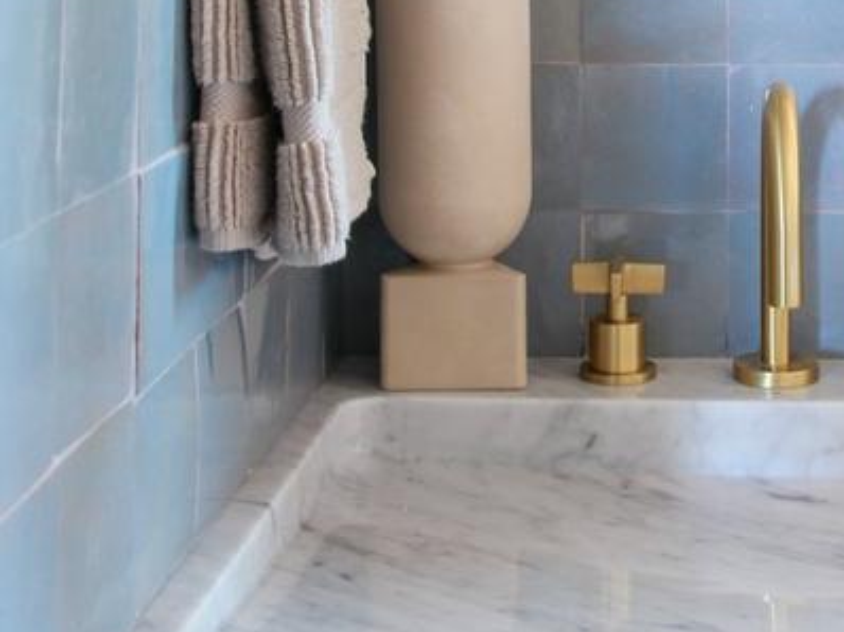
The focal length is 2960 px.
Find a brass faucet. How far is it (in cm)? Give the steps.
Pixel: (779, 253)
Endpoints: (775, 389), (783, 85)
Size in the image = √((783 − 775)² + (389 − 85)²) = 304 px
True size ≈ 20.1 cm
Distance = focal length × true size / size in the image = 2960 × 20.1 / 304 = 195.7 cm
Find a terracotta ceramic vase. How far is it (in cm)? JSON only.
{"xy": [452, 90], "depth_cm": 191.1}
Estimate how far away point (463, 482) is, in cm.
191.2
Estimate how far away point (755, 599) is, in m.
1.712
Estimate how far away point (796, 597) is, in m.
1.715
